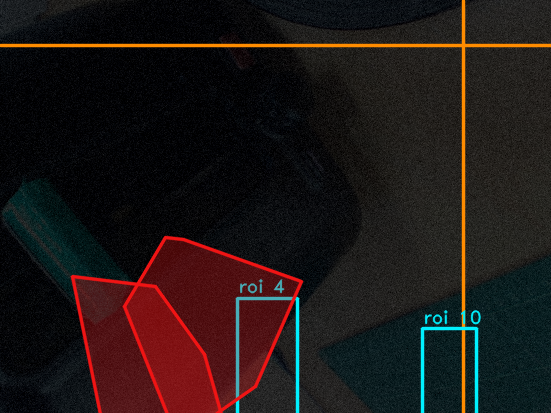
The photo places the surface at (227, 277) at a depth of 20.8cm.
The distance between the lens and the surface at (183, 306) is 19.1cm.
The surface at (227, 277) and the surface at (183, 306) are 2.7cm apart.
